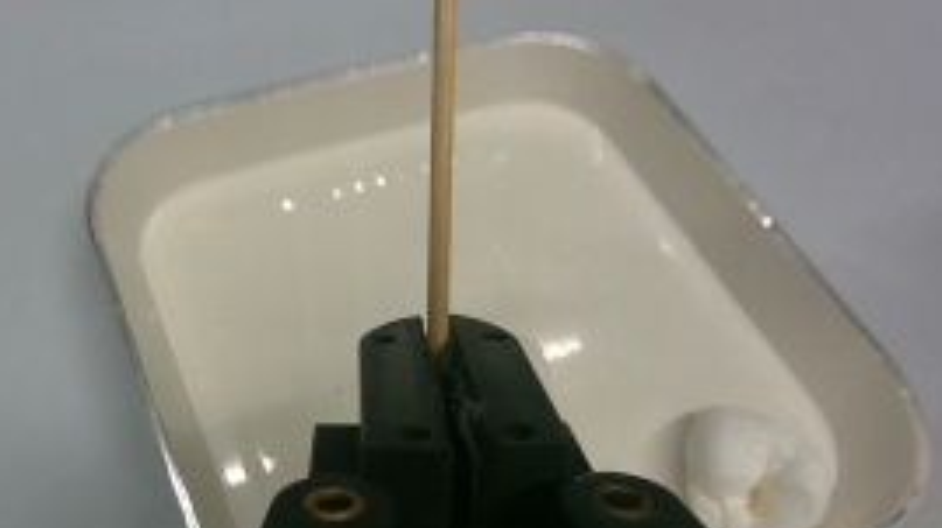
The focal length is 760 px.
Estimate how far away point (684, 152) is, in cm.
19.7
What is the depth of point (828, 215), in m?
0.21
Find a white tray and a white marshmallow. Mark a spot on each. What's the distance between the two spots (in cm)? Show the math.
White tray: at (625, 260), depth ≈ 19.5 cm
White marshmallow: at (761, 473), depth ≈ 15.5 cm
Gap in the image plane ≈ 5.1 cm
Depth gap = 19.5 - 15.5 = 4.0 cm
Total distance = √(gap in the image plane² + depth gap²) = √(5.1² + 4.0²) = 6.5 cm
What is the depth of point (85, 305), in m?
0.18
